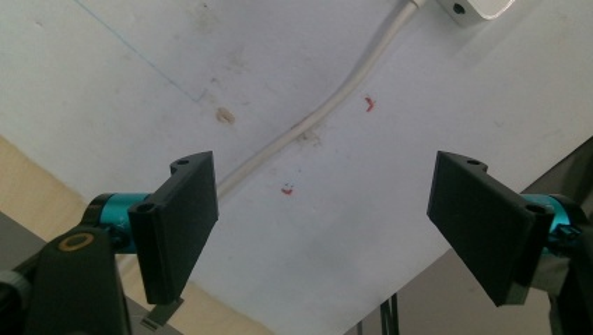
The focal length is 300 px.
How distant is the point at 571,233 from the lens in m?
0.071

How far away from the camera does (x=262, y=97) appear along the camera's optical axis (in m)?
0.234

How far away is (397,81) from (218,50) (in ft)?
0.446

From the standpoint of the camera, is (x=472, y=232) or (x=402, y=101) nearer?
(x=472, y=232)

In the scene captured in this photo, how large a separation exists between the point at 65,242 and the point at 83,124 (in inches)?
8.82

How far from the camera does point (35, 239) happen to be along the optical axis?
0.911ft

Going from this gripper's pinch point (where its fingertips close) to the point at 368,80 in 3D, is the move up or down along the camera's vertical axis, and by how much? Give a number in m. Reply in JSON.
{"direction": "up", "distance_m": 0.073}

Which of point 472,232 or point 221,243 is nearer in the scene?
point 472,232

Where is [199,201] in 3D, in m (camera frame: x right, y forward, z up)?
(-0.030, 0.094, -0.011)

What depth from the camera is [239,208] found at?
263mm

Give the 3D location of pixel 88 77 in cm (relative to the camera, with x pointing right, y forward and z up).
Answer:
(-16.1, 23.3, 7.0)

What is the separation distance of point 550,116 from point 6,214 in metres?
0.466

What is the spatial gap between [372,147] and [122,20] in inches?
8.31

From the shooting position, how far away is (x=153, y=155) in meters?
0.251

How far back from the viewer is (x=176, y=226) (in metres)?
0.079

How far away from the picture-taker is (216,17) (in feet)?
0.717

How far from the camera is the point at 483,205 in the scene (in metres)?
0.083

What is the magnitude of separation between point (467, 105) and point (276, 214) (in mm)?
176

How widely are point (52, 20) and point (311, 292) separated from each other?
0.305m

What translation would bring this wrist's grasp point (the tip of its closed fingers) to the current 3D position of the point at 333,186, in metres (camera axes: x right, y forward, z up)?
(0.021, 0.141, -0.008)

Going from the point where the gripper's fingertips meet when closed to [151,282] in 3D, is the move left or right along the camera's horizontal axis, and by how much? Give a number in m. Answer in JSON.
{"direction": "left", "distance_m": 0.045}

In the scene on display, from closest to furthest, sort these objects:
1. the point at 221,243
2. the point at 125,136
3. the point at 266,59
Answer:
the point at 266,59
the point at 125,136
the point at 221,243

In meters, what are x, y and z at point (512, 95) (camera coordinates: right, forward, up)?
(0.164, 0.229, 0.055)

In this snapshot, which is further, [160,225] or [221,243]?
[221,243]

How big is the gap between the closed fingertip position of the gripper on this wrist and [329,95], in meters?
0.136

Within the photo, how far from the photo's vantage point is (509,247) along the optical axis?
7.3 centimetres

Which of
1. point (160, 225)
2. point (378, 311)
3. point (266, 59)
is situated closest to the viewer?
point (160, 225)
